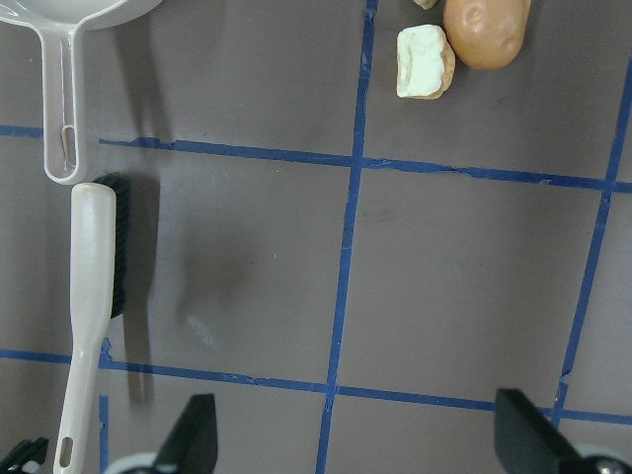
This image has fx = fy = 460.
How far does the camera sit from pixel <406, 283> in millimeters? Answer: I'd estimate 457 millimeters.
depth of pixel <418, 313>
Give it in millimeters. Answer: It's about 463 millimeters away.
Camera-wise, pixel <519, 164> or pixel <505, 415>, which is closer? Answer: Pixel <505, 415> sits closer.
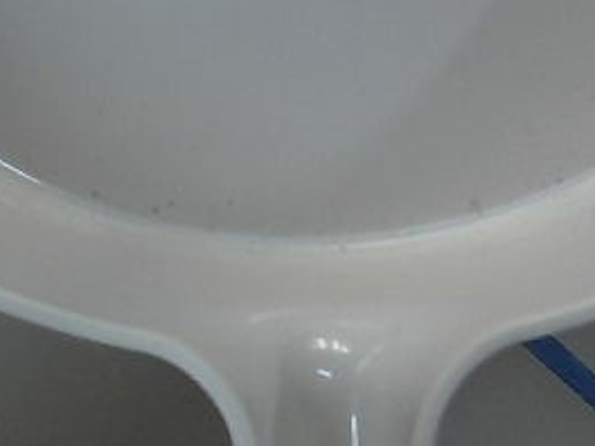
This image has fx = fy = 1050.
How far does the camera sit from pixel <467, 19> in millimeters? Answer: I'd estimate 242 millimeters.
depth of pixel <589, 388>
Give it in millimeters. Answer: It's about 389 millimeters away.
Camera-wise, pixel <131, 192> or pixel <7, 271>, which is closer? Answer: Pixel <7, 271> sits closer.
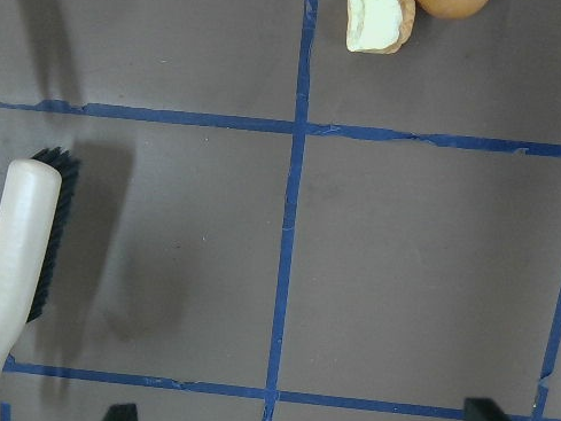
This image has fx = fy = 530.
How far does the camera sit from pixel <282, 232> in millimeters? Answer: I'd estimate 449 millimeters.
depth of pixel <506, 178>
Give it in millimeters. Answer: It's about 440 millimeters away.
